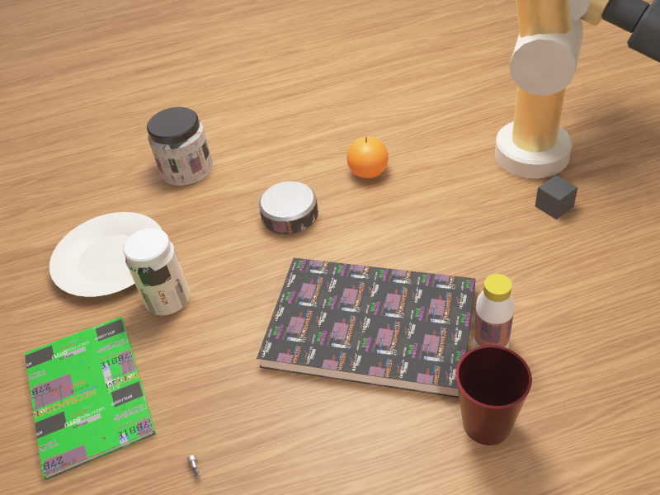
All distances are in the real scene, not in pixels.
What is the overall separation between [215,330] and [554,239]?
0.475m

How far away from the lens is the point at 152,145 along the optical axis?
1.068 metres

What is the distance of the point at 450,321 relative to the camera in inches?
33.79

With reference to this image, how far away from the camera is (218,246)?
1.015 metres

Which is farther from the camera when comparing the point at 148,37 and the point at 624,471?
the point at 148,37

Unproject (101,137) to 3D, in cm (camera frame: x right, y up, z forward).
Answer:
(-40.0, 19.3, 122.8)

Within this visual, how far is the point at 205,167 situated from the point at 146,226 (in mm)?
141

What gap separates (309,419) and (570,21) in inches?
24.25

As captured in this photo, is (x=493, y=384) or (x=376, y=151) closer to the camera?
(x=493, y=384)

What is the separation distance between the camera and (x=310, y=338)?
0.860 meters

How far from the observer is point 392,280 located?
91.2 cm

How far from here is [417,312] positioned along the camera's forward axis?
0.873 meters

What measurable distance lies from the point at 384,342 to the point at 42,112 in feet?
2.744

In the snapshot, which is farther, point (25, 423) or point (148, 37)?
point (148, 37)

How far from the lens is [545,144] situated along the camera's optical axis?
1.029 meters

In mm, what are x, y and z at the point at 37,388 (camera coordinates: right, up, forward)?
(-359, -173, 861)

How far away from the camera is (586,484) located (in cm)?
72.4
